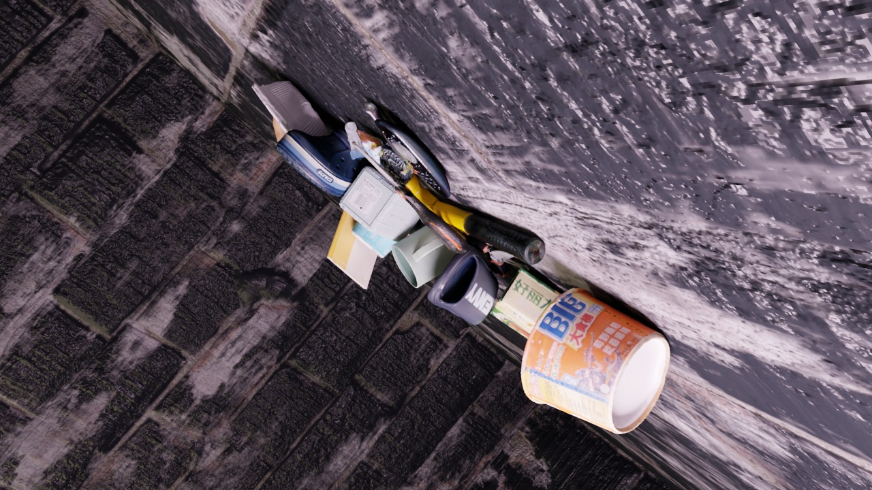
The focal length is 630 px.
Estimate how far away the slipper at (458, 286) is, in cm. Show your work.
Edges: (481, 253), (448, 310)
Physical size across the line of sight ≈ 11.0 cm
Size in the image = √((481 - 448)² + (310 - 253)²) = 66 px
Depth = focal length × physical size / size in the image = 630 × 11.0 / 66 = 105.0 cm
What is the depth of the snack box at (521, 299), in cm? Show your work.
Edges: (539, 281), (508, 326)
Physical size across the line of sight ≈ 8.6 cm
Size in the image = √((539 - 508)² + (326 - 281)²) = 55 px
Depth = focal length × physical size / size in the image = 630 × 8.6 / 55 = 98.5 cm
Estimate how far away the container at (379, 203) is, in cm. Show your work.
Edges: (351, 183), (408, 231)
Physical size across the line of sight ≈ 11.9 cm
Size in the image = √((408 - 351)² + (231 - 183)²) = 75 px
Depth = focal length × physical size / size in the image = 630 × 11.9 / 75 = 100.0 cm
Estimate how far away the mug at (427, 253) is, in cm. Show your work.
Edges: (399, 270), (443, 242)
Physical size across the line of sight ≈ 8.4 cm
Size in the image = √((443 - 399)² + (270 - 242)²) = 52 px
Depth = focal length × physical size / size in the image = 630 × 8.4 / 52 = 101.8 cm
